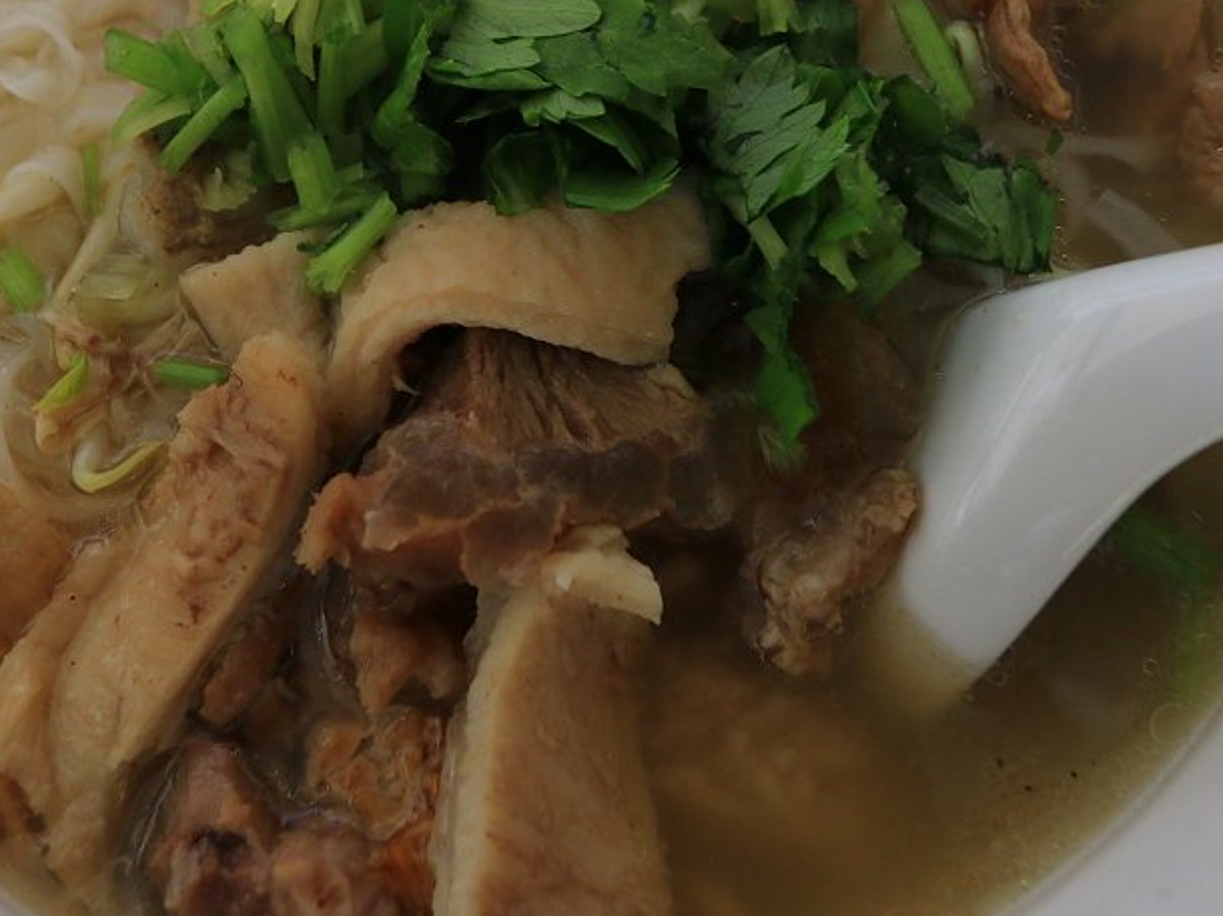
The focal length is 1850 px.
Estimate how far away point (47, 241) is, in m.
0.166
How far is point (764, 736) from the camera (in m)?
0.153
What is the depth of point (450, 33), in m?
0.148
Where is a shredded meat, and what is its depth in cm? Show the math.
Location: (514, 464)
Edge pixels: (305, 528), (702, 403)
Size in the image = √((702 − 305)² + (528 − 403)²) = 416 px
Actual size ≈ 3.2 cm
Distance = focal length × actual size / size in the image = 1850 × 3.2 / 416 = 14.2 cm
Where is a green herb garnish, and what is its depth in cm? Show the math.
Location: (586, 93)
Edge pixels: (115, 37), (1049, 195)
Size in the image = √((1049 − 115)² + (195 − 37)²) = 947 px
Actual size ≈ 7.7 cm
Distance = focal length × actual size / size in the image = 1850 × 7.7 / 947 = 15.0 cm
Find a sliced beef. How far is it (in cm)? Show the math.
Location: (155, 604)
Edge pixels: (35, 806), (301, 349)
Size in the image = √((301 − 35)² + (806 − 349)²) = 529 px
Actual size ≈ 4.1 cm
Distance = focal length × actual size / size in the image = 1850 × 4.1 / 529 = 14.3 cm
